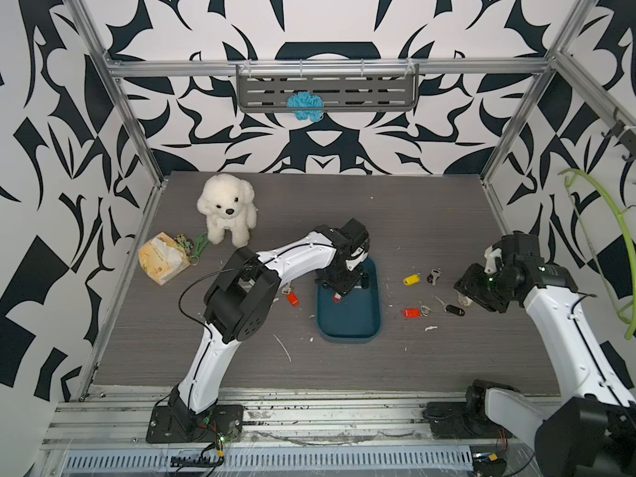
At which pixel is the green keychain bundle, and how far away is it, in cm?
(192, 248), 103.3 cm
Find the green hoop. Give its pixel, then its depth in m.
(598, 183), 0.759 m
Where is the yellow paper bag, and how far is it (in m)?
(163, 257), 0.959 m
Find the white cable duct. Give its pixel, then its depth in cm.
(368, 457), 71.7 cm
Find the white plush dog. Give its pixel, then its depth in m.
(226, 202), 0.921 m
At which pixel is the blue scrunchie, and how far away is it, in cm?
(305, 105), 92.3 cm
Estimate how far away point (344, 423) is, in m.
0.762
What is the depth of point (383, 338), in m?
0.864
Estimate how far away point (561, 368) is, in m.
0.469
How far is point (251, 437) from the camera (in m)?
0.734
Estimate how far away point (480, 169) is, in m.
1.269
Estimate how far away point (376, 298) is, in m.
0.887
